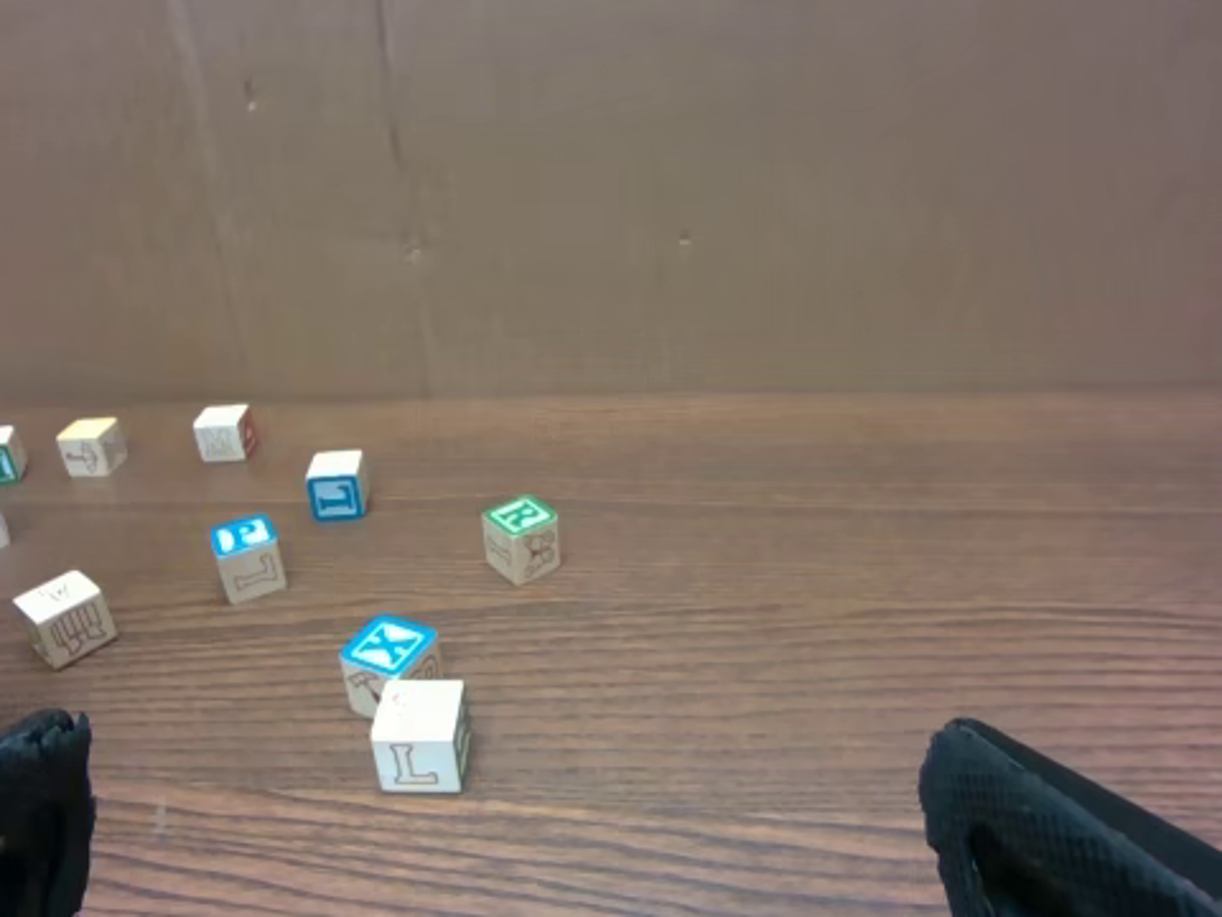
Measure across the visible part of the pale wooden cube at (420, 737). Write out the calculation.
Physical span ≈ 3.9 cm
Edge pixels: (420, 681), (420, 790)
Apparent span = 790 - 681 = 109 px
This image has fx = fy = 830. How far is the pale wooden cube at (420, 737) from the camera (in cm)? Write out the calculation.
Distance from the camera = focal length * physical span / apparent span = 830 * 3.9 / 109 = 29.7 cm
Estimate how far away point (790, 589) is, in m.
0.401
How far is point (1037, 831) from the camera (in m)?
0.077
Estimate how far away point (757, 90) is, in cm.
52.4
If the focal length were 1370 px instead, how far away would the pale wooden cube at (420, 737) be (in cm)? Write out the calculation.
Distance from the camera = focal length * physical span / apparent span = 1370 * 3.9 / 109 = 49.0 cm
